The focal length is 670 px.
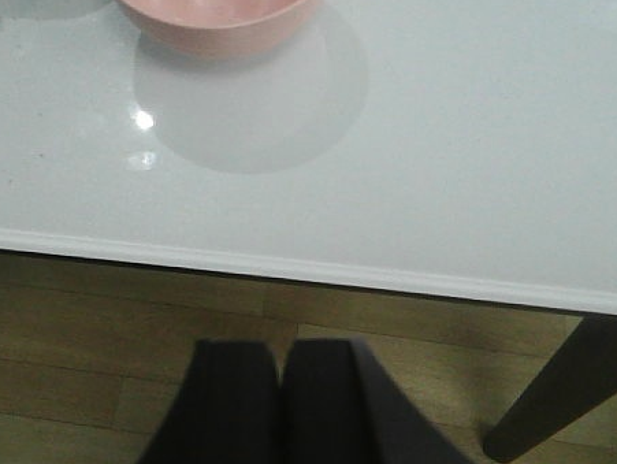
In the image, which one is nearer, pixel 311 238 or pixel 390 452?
pixel 390 452

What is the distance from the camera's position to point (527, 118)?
382 millimetres

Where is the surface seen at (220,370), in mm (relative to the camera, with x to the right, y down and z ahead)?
(-13, 20, 97)

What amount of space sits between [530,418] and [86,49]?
0.66 m

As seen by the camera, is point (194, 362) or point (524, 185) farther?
point (524, 185)

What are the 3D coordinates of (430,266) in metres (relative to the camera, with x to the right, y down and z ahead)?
(0.060, 0.017, 0.339)

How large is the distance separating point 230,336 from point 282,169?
794mm

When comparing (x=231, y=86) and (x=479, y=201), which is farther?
(x=231, y=86)

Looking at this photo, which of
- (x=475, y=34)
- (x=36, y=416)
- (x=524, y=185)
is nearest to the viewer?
(x=524, y=185)

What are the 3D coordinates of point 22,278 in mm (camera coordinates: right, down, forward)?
(-493, 80, 1144)

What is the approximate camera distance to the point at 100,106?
373 mm

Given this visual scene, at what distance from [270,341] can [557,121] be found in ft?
2.63

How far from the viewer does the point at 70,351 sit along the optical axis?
1096 millimetres

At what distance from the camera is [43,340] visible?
3.613 feet

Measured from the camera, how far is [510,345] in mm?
1129

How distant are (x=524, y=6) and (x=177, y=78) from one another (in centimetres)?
21.5

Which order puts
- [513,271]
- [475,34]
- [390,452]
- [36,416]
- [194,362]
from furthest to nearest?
1. [36,416]
2. [475,34]
3. [513,271]
4. [194,362]
5. [390,452]

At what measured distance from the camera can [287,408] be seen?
9.4 centimetres

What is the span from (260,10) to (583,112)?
0.19 metres

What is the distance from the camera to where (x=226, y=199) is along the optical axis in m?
0.35

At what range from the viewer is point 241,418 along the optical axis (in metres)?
0.09

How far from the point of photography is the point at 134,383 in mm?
1079

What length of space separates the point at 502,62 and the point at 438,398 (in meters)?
0.78
